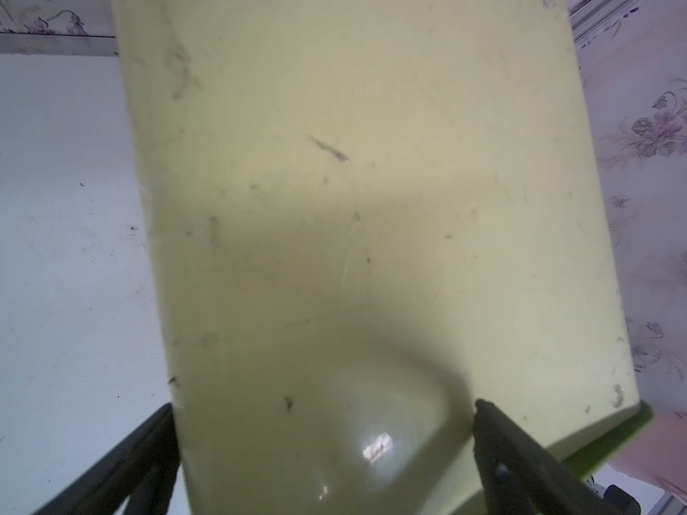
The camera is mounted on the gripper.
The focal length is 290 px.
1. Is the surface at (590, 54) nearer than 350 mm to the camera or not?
no
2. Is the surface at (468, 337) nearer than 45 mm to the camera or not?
no
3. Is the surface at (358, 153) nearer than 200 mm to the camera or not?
yes
